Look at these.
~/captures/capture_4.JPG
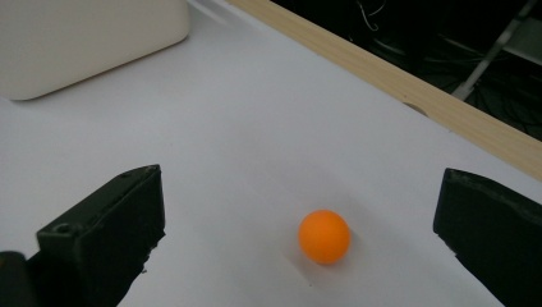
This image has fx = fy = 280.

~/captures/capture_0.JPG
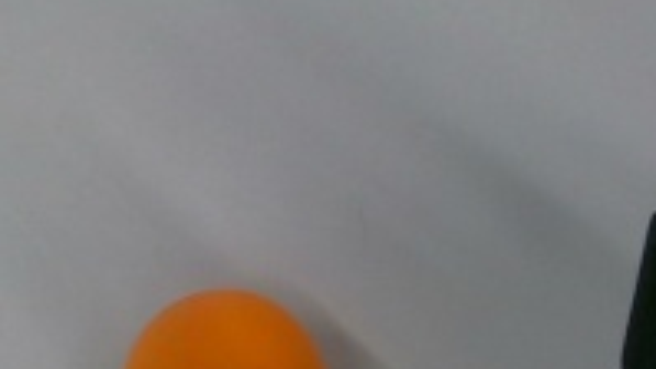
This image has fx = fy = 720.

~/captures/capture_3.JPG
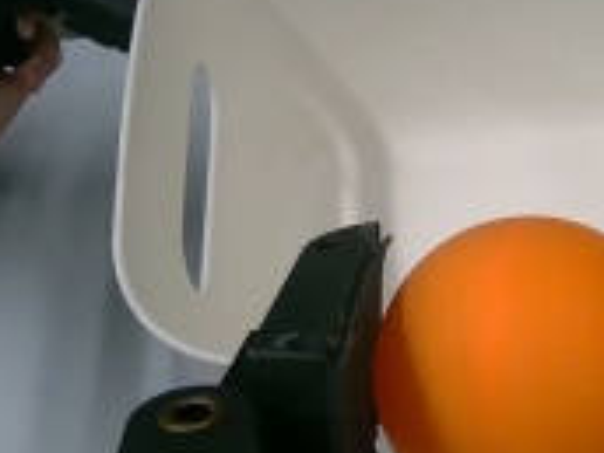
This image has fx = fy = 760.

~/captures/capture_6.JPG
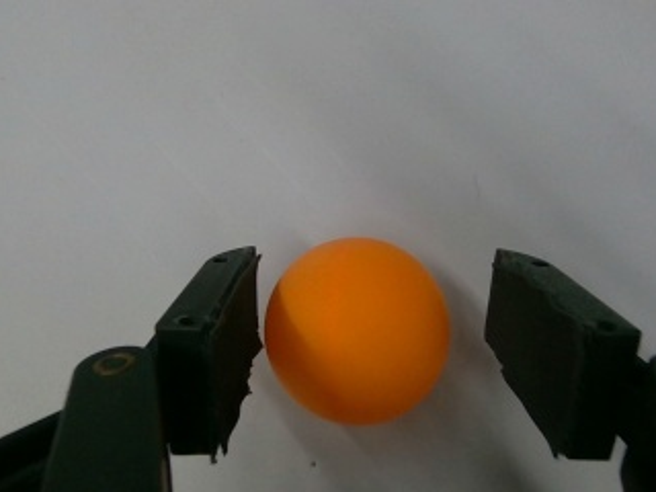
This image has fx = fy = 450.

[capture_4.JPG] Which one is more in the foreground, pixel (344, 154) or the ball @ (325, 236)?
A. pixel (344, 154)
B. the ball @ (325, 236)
B.
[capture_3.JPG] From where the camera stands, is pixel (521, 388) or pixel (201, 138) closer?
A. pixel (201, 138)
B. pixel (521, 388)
B.
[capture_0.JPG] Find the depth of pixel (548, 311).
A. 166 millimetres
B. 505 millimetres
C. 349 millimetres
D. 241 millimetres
A.
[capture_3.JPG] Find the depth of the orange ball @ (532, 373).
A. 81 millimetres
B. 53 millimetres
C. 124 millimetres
A.
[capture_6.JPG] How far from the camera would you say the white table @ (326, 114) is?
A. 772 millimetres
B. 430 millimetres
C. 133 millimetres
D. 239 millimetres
C.
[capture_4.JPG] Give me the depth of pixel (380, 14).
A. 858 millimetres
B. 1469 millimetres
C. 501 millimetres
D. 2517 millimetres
B.
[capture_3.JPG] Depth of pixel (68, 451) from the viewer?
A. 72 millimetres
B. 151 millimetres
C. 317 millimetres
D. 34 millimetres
C.
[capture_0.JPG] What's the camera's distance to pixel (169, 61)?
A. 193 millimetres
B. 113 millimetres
A.
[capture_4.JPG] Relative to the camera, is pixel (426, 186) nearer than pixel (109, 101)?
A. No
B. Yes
B.
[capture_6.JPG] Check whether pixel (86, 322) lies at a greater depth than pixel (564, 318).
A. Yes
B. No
A.
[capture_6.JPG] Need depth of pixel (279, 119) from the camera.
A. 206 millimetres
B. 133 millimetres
B.
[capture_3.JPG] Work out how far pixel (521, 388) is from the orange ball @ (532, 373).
2 millimetres
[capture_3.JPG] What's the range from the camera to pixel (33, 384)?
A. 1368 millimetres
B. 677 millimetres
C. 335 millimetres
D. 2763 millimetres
C.
